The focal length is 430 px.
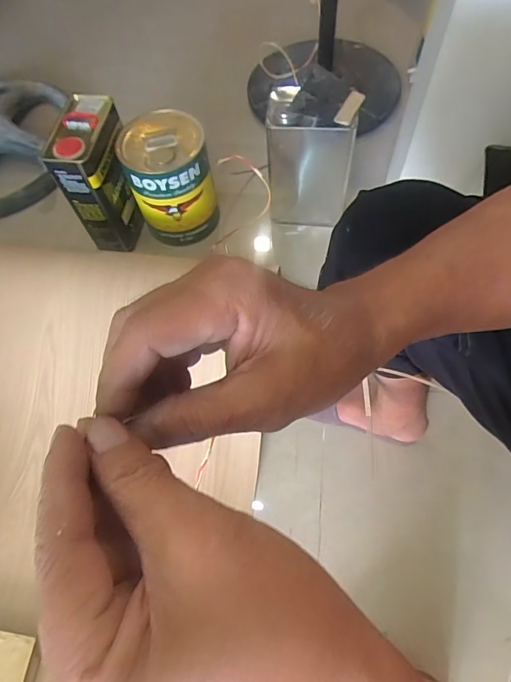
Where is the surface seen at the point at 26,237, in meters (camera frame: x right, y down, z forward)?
(-0.554, -0.250, 1.042)

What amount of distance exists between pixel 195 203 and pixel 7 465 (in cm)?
60.1

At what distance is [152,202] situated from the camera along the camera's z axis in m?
0.84

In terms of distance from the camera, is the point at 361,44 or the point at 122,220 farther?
the point at 361,44

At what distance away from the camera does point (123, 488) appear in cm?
14.4

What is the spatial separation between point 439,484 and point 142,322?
69.4 cm

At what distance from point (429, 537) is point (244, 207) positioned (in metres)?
0.79

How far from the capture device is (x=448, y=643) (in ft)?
2.00

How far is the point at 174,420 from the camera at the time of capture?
172 millimetres

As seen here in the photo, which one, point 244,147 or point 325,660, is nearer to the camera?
point 325,660

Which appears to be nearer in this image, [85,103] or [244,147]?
[85,103]

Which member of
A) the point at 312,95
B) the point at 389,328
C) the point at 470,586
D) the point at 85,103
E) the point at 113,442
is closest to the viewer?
the point at 113,442

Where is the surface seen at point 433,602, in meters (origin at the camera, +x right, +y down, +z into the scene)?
(0.265, 0.390, 0.642)

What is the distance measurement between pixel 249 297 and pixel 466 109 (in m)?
0.67

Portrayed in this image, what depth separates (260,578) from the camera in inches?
4.94

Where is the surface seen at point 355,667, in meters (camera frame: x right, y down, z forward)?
(0.029, 0.095, 0.126)

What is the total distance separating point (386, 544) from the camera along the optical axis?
2.222ft

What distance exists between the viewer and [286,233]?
97.0 cm

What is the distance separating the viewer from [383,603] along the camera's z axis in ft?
2.08

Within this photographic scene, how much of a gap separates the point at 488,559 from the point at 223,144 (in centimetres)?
100.3

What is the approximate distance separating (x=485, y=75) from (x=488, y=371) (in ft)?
1.62

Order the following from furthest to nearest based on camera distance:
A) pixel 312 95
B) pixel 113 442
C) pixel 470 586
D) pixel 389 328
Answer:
pixel 312 95 > pixel 470 586 > pixel 389 328 > pixel 113 442

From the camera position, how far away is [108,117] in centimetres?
80.3
